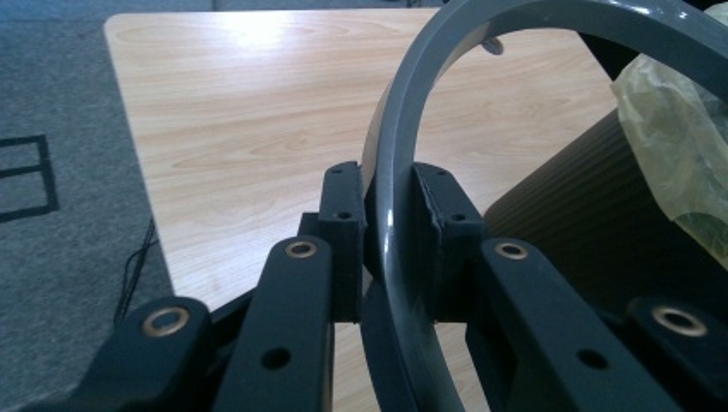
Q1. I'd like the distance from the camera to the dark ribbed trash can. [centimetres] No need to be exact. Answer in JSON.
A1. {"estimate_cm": 30}

